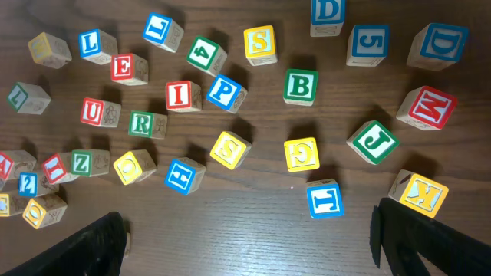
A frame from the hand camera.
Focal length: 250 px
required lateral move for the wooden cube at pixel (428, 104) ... right
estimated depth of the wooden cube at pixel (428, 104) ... 21.4cm
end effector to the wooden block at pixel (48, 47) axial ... 25.6cm
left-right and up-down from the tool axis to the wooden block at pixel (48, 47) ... 24.7cm to the left and 4.5cm up
